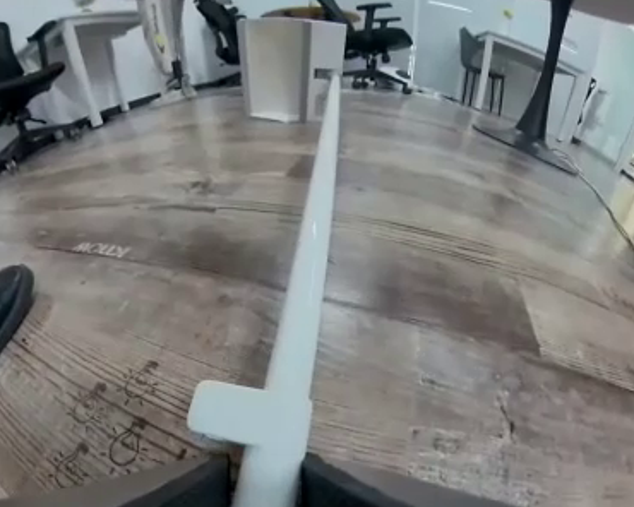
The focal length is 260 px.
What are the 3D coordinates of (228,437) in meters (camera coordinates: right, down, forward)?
(-0.034, 0.072, 0.081)

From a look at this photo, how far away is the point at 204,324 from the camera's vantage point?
0.479 ft

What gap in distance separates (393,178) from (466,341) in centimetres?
25.6

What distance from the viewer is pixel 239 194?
297mm

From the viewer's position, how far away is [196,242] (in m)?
0.22

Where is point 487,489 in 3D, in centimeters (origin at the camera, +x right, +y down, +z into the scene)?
(9.0, 10.3, 8.3)

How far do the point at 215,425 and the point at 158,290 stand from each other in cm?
12.3

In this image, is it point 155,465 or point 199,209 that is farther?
point 199,209

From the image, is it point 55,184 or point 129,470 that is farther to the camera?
point 55,184

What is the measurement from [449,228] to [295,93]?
0.51m

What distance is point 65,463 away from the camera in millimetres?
63

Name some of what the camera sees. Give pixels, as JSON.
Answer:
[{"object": "pan", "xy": [292, 65]}, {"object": "floor", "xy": [528, 316]}]

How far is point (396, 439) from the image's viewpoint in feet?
0.34

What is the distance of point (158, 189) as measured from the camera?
1.050ft

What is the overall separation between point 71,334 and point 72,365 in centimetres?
3.0

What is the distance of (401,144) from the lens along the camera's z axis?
1.721ft

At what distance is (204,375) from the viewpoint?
0.388 feet

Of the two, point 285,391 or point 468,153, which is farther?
point 468,153
